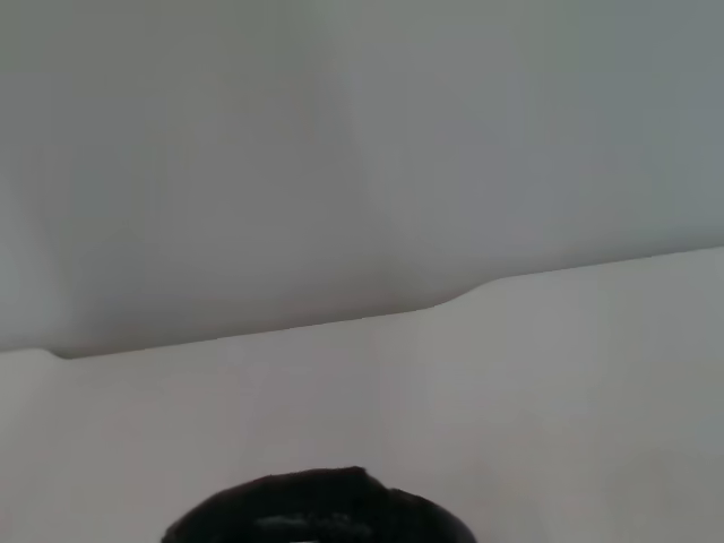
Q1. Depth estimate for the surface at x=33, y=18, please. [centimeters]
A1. 44.3 centimeters.

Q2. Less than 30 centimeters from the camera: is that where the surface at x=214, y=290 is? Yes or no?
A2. No.

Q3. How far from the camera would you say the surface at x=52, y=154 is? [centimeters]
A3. 50.5 centimeters.

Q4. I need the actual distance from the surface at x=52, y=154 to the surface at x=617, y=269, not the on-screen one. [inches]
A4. 16.3 inches.

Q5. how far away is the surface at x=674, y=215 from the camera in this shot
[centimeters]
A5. 46.6 centimeters.

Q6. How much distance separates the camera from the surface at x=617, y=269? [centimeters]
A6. 48.4 centimeters.

